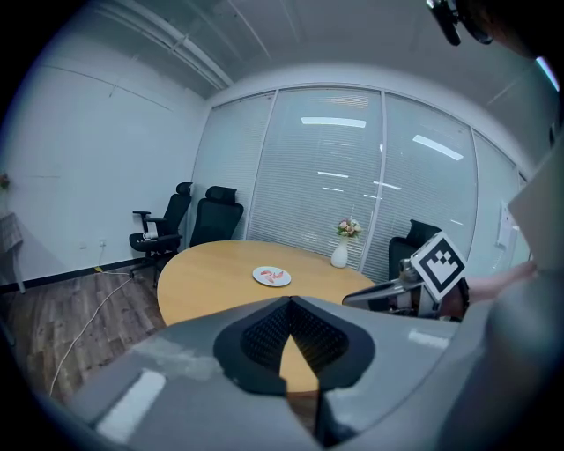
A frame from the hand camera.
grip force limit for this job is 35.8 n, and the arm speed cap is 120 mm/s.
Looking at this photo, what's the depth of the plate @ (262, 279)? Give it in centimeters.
46.7
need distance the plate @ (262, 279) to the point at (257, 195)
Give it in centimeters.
91.5
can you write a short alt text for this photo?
a gripper's view of a room with office chairs, a rounded table and glass partitions with blinds.
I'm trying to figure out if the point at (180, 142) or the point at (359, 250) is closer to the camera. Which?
point at (359, 250)
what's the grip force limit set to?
35.8 n
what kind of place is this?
an office meeting room
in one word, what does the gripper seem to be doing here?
reaching
